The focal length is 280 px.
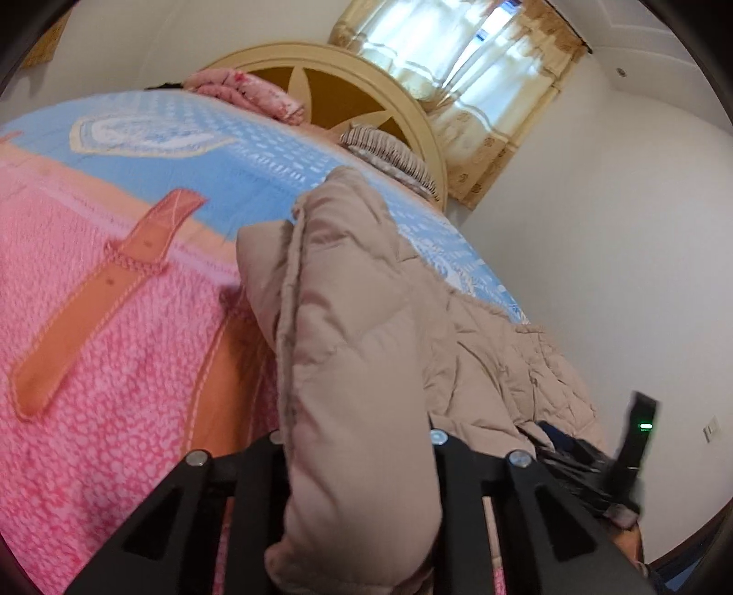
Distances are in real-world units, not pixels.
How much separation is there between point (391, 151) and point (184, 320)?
4.800 ft

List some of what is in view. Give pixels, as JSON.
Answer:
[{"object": "coat", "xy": [348, 348]}]

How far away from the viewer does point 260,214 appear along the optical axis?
0.976 ft

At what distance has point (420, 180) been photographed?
1365mm

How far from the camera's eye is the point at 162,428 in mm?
100

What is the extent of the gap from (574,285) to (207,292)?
70.28 inches

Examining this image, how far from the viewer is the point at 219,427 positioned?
12.1 centimetres

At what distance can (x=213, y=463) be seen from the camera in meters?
0.066

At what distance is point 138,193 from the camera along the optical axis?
0.197 m

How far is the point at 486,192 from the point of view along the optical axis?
5.672 feet

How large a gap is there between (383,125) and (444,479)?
1.781 meters

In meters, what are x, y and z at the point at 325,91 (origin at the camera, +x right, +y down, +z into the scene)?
(-0.190, -1.274, 1.246)

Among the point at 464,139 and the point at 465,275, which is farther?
the point at 464,139

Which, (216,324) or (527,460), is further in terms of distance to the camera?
(216,324)

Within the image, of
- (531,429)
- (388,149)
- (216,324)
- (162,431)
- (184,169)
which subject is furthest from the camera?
(388,149)

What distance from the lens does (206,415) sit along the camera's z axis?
0.396 feet

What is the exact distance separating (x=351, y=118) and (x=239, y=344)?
1.676 metres

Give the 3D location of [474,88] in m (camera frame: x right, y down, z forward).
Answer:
(0.743, -1.438, 1.264)
